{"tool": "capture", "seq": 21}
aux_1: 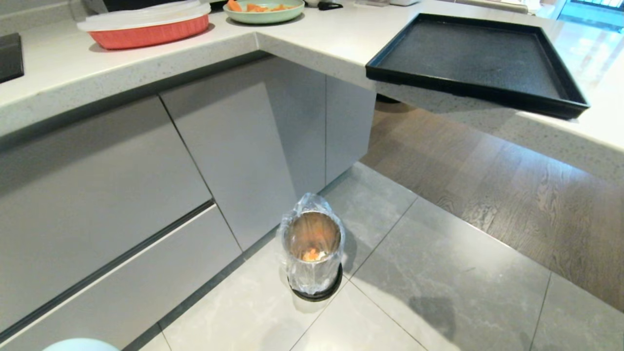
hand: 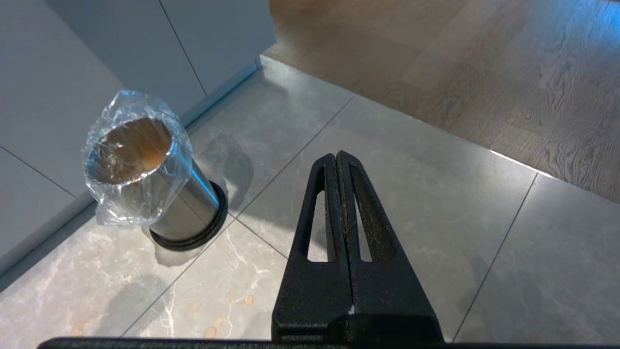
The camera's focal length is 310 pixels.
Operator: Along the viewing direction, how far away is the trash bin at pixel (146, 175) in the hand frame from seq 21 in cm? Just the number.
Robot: 60
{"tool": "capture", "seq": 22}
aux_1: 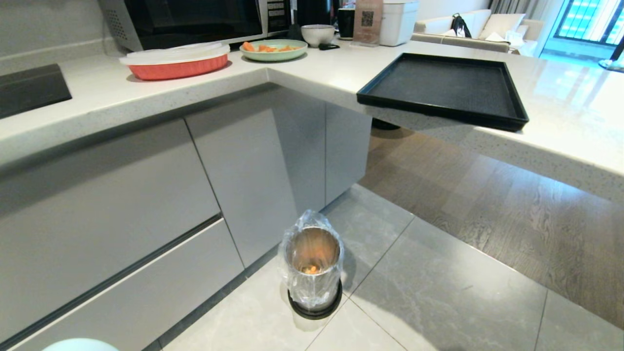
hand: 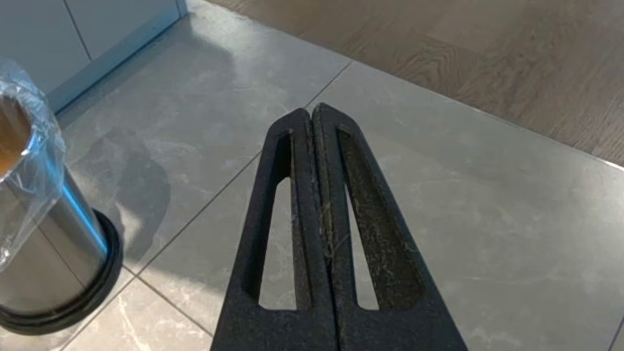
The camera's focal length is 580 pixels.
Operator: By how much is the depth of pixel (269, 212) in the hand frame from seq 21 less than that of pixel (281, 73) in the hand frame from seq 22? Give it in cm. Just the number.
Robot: 28
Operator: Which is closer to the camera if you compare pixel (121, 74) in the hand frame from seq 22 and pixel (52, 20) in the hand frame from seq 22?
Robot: pixel (52, 20) in the hand frame from seq 22
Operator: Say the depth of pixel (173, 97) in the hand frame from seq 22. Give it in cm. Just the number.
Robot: 111
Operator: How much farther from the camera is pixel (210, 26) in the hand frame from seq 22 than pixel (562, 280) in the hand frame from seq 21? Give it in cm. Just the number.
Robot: 56
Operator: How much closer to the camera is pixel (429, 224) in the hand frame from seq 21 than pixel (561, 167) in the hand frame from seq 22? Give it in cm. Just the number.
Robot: 17
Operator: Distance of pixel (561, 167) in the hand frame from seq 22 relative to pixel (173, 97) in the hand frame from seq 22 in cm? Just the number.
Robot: 70
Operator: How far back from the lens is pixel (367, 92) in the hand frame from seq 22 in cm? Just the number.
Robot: 109
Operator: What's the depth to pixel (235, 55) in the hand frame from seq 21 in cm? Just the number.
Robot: 102
